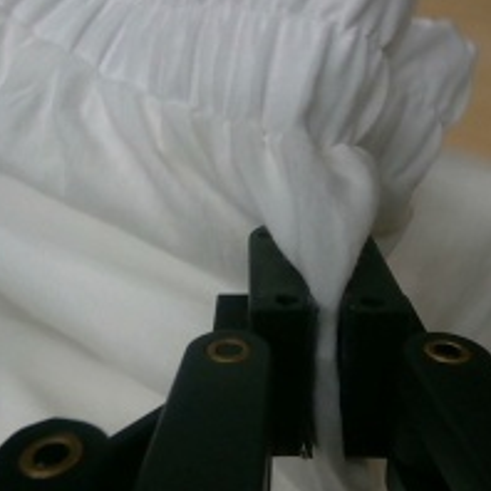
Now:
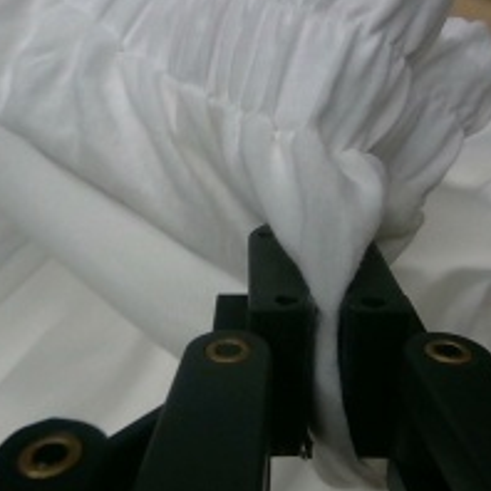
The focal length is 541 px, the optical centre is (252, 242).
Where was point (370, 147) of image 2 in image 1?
moved
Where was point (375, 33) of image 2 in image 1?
moved
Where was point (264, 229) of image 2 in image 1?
moved
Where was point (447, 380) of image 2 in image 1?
on the gripper
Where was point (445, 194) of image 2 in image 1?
hidden
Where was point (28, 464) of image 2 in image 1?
on the gripper
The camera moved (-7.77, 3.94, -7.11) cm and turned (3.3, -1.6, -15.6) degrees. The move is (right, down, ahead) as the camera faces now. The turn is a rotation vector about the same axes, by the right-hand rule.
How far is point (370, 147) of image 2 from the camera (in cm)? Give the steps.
In image 1: it moved, so can't triangulate
Depth ≈ 9.7 cm
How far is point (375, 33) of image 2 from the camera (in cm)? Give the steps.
In image 1: it moved, so can't triangulate
Depth ≈ 9.1 cm
